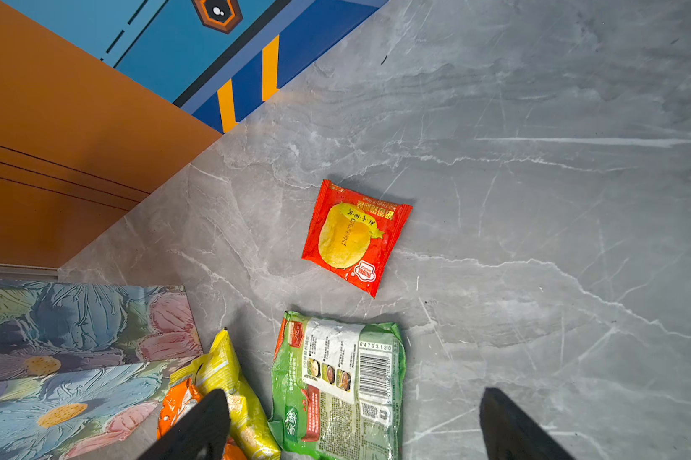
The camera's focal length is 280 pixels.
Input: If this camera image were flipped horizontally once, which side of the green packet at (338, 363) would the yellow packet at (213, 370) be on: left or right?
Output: Right.
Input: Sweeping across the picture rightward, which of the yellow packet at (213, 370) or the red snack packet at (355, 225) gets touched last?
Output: The red snack packet.
